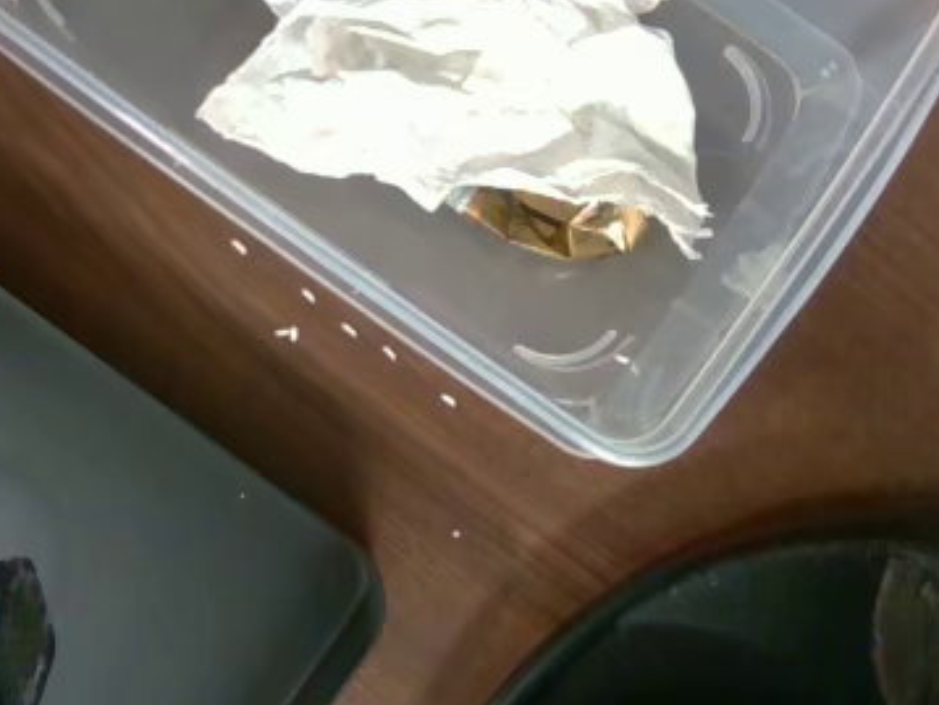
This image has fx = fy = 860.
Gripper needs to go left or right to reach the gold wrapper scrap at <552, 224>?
right
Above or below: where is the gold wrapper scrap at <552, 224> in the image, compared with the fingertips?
Above.
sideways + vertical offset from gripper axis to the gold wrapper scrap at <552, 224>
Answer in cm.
2.9 centimetres right, then 3.6 centimetres down.
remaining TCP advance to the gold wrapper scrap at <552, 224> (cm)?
21.1 centimetres forward.
